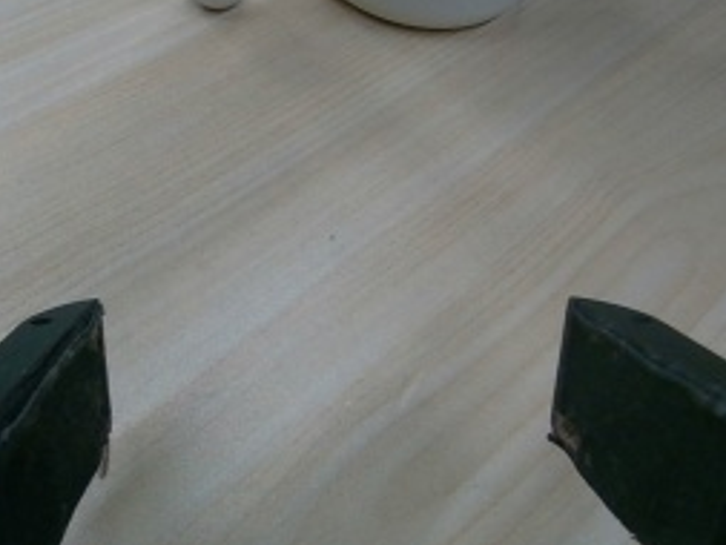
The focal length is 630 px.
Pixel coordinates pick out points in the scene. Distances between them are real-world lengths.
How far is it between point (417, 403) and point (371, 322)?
19mm

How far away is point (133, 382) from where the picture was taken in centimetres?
11.6

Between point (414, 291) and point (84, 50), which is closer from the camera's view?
point (414, 291)

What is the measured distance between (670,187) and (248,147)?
0.11 m

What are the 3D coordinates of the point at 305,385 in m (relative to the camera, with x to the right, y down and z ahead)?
(-0.012, 0.023, 0.123)

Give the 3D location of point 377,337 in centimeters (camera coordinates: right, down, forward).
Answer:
(0.3, 1.4, 13.1)

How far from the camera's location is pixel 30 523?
64 mm

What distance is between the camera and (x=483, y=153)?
165 mm

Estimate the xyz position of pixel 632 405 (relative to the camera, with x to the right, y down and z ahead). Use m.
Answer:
(0.032, 0.016, 0.080)

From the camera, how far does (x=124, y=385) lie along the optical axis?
0.12m

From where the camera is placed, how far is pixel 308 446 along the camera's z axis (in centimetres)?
11.6

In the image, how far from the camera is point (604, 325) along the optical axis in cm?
8.4

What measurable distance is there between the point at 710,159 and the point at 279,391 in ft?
0.43

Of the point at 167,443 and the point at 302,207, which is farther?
the point at 302,207

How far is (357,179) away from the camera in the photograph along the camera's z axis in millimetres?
153

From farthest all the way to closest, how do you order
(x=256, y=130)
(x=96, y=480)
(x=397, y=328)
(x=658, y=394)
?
1. (x=256, y=130)
2. (x=397, y=328)
3. (x=96, y=480)
4. (x=658, y=394)

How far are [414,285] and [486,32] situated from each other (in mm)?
93

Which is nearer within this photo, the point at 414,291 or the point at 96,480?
the point at 96,480

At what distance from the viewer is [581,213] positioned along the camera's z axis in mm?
160

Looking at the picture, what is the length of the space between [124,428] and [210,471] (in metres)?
0.02

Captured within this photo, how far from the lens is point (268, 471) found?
112mm

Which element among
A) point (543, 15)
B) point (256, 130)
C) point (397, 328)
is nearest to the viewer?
point (397, 328)
